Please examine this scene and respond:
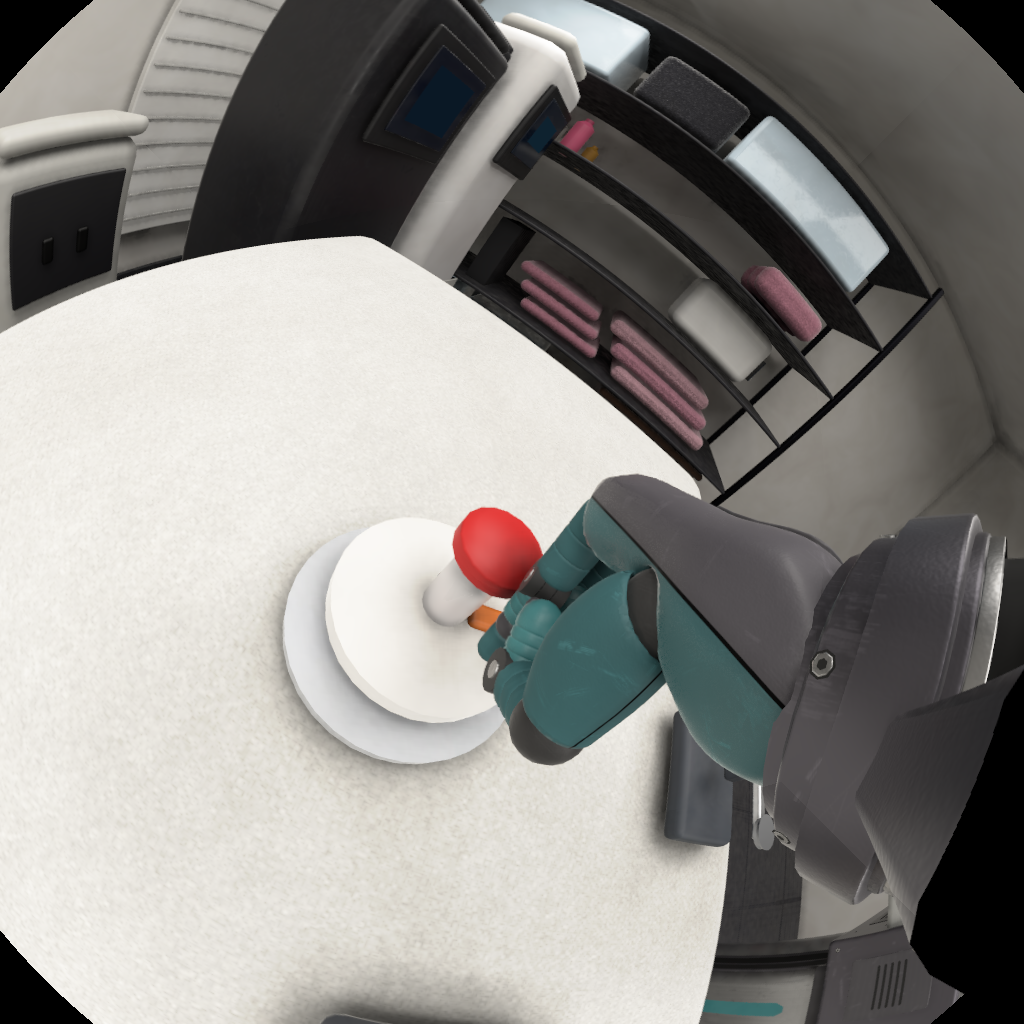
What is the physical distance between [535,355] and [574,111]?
206.8cm

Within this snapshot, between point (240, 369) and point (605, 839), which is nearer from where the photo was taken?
point (605, 839)

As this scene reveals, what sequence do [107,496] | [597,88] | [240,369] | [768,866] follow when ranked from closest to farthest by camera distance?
1. [107,496]
2. [240,369]
3. [597,88]
4. [768,866]

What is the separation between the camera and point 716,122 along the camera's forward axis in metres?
0.893

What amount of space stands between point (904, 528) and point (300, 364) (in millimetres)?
435

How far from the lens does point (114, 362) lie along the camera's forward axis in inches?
8.14

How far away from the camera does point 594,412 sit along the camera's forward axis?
2.283ft

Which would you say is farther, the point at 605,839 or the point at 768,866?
the point at 768,866

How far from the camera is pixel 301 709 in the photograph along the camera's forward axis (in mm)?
184

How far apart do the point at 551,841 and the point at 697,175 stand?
2.305 m

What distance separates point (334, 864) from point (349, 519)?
23.3 cm

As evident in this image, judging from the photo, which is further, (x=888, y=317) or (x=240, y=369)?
(x=888, y=317)

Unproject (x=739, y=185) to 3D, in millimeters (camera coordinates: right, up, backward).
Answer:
(928, 1332, -1046)

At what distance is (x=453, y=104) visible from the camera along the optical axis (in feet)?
1.961

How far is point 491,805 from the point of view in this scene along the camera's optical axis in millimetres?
207

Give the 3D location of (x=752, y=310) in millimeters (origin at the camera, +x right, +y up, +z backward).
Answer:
(1129, 946, -1467)

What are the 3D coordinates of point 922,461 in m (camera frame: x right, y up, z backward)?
(3.098, 0.381, -1.842)

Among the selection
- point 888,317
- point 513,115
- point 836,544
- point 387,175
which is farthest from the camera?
point 836,544

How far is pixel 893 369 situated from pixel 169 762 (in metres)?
3.248

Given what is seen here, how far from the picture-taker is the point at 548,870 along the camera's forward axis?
0.625 feet

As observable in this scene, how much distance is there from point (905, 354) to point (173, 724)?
3.286 m

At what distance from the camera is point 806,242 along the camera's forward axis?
104.0cm

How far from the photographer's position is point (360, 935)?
113 mm
